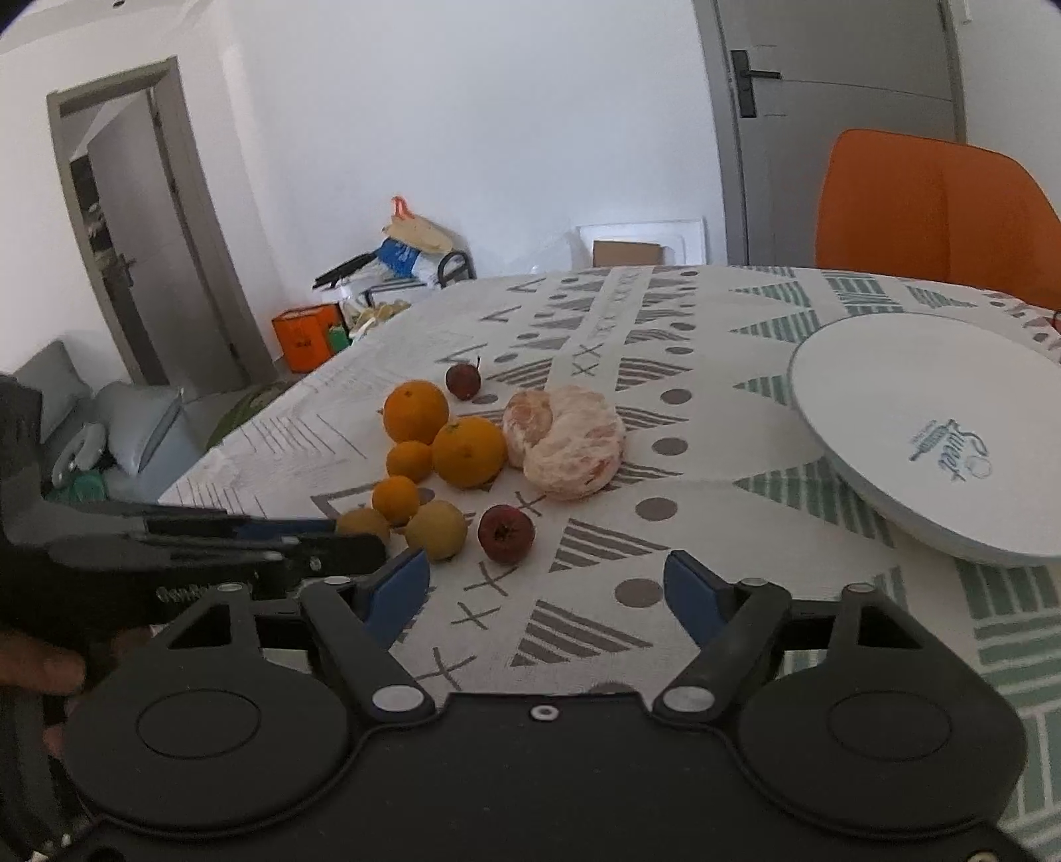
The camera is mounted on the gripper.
From the viewpoint of the camera, is the small dark red fruit at 506,531 to the right or left of the white plate at 937,417?
left

I need to know whether the small dark red fruit at 506,531 is narrow enough for fingers that open to 40 mm. Is it? (Y/N)
Y.

